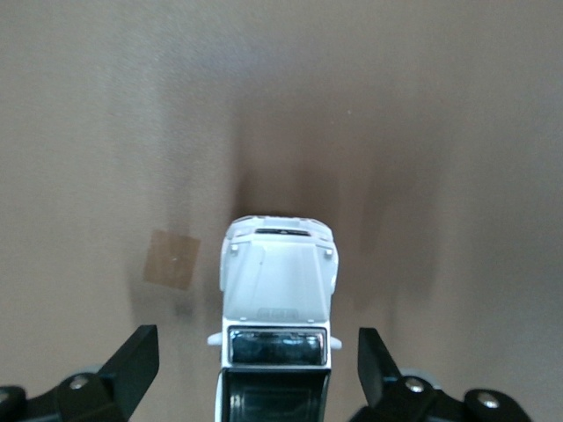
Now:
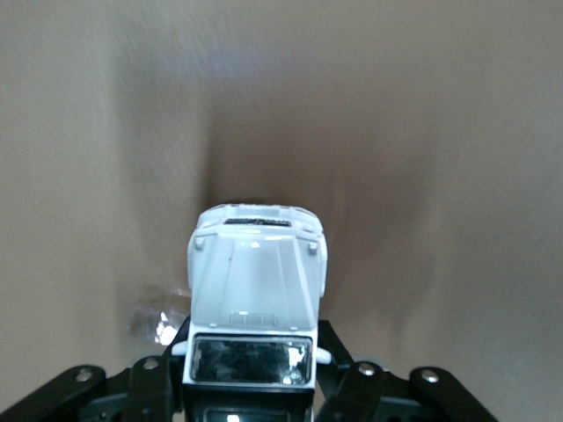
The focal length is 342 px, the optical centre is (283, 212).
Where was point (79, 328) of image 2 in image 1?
[102, 277]
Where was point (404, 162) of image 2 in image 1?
[388, 99]
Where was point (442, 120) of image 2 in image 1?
[422, 56]
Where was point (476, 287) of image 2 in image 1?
[472, 222]
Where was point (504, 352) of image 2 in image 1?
[507, 287]
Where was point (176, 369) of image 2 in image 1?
on the gripper
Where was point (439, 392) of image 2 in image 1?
on the gripper
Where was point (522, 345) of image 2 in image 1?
[525, 279]
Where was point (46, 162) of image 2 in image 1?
[63, 122]
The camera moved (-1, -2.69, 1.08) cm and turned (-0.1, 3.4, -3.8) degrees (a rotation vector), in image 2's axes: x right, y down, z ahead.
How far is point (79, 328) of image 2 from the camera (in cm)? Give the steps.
In image 1: (102, 277)
Lens distortion: small
Corrected for the turn = (102, 277) rotated by (0.1, -3.4, 3.8) degrees = (71, 265)
Parallax in y = 265 − 328 = -63 px
Pixels from centre = 265 − 212 = 53 px
Depth = (focal length × move down − pixels from centre × move ahead) / parallax = (342 × (-2.69) − 53 × 1.08) / (-63) = (-919.98 − 57.24) / (-63) = -977.22 / (-63) = 15.5 cm
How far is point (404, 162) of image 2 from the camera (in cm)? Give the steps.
In image 1: (388, 99)
Lens distortion: small
Corrected for the turn = (388, 99) rotated by (0.1, -3.4, 3.8) degrees = (373, 107)
Parallax in y = 107 − 162 = -55 px
Pixels from centre = 107 − 212 = -105 px
Depth = (focal length × move down − pixels from centre × move ahead) / parallax = (342 × (-2.69) − (-105) × 1.08) / (-55) = (-919.98 − (-113.4)) / (-55) = -806.58 / (-55) = 14.7 cm
